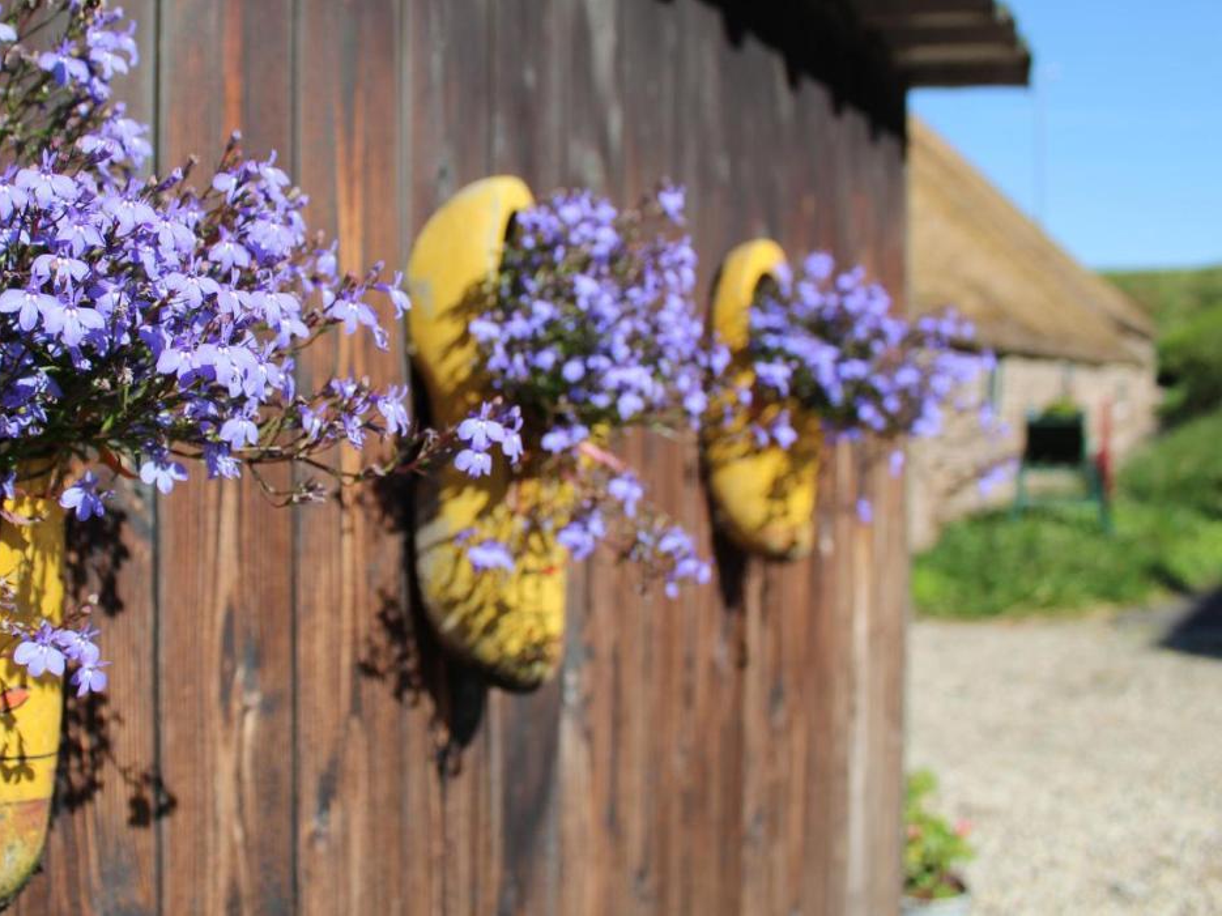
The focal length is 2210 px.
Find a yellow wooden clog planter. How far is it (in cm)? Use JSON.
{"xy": [498, 498], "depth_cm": 130.6}
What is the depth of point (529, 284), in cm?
129.2
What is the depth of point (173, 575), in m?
1.200
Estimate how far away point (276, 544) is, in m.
1.248
